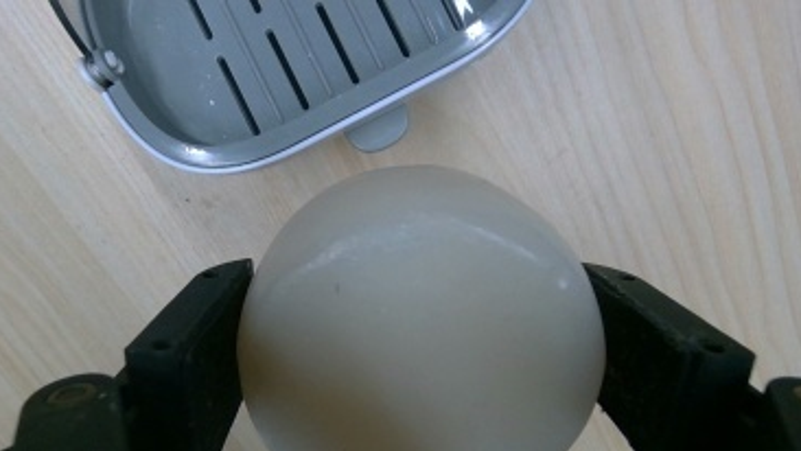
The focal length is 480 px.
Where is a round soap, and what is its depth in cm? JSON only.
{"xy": [421, 344], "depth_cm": 7.6}
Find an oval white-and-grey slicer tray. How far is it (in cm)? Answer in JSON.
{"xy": [235, 79], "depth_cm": 14.8}
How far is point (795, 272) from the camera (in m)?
0.22
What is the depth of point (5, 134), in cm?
17.6
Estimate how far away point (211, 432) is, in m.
0.07
